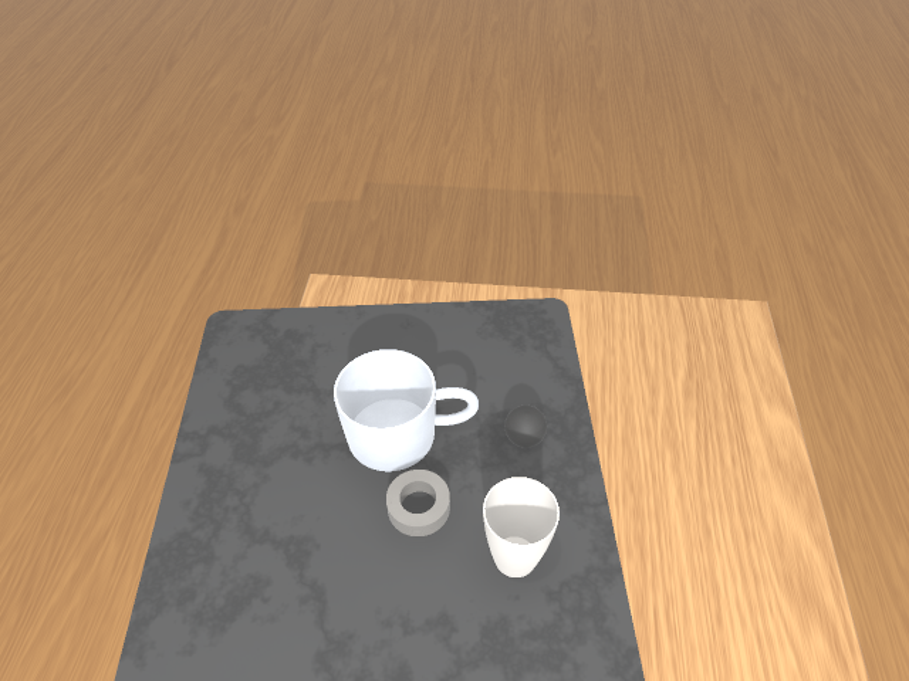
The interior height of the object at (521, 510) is 8.0 cm.
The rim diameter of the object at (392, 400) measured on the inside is 8.6 cm.
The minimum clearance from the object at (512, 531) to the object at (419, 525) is 4.6 cm.
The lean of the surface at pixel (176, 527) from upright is 90°.
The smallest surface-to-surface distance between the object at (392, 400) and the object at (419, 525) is 1.3 cm.
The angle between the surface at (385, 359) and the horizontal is 88°.
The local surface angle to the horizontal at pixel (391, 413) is 0°.
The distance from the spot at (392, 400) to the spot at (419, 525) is 14.8 cm.
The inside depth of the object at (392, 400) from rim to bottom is 7.0 cm.
